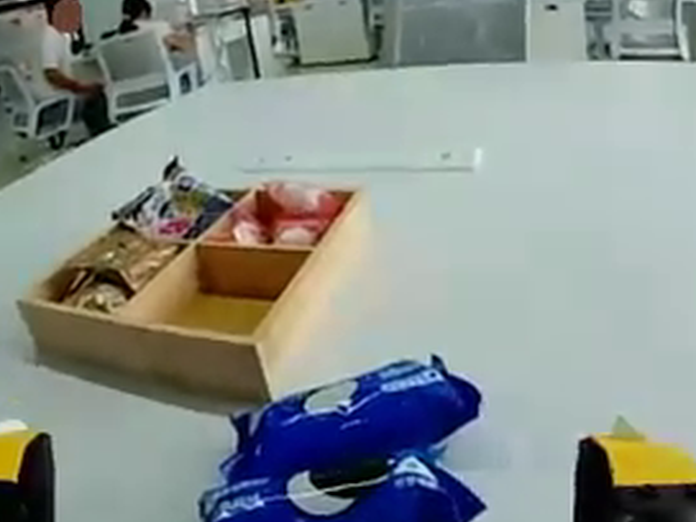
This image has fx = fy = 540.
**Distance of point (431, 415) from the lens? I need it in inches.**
9.1 inches.

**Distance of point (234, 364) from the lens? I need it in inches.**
11.3 inches.

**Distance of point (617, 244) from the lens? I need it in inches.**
15.2 inches.

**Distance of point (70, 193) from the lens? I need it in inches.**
26.7 inches.

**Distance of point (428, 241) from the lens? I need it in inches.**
17.3 inches.

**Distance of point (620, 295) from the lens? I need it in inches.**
13.1 inches.

